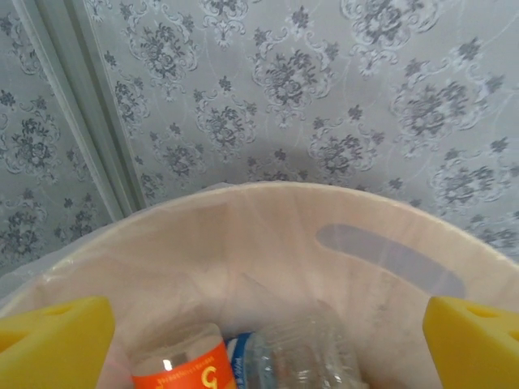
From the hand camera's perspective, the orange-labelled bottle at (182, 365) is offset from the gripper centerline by 9.6 centimeters down.
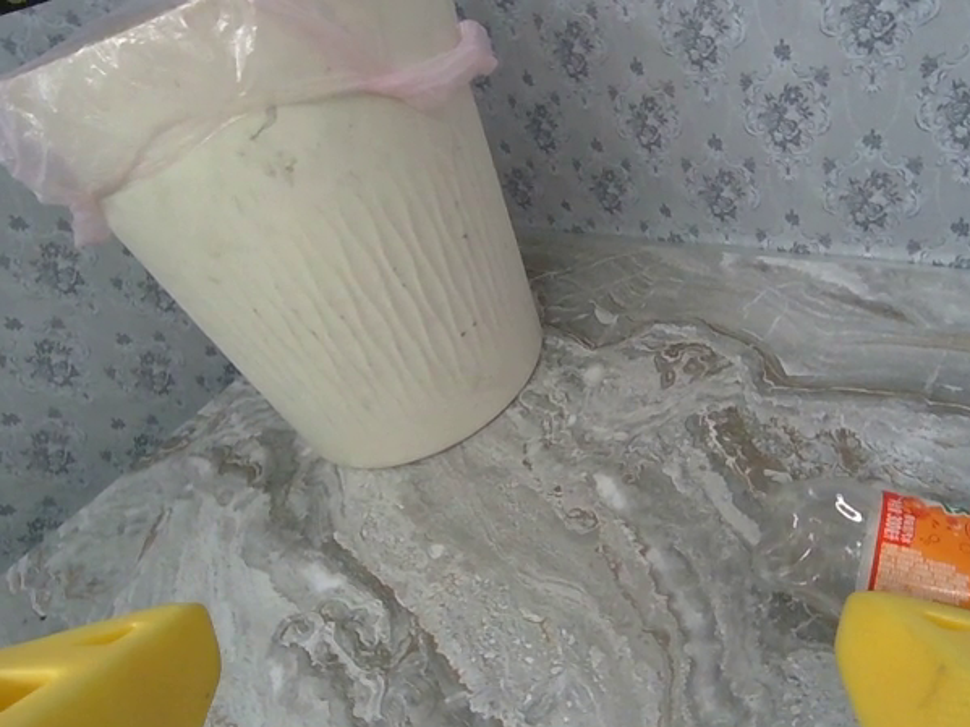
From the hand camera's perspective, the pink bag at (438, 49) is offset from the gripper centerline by 9.3 centimeters up.
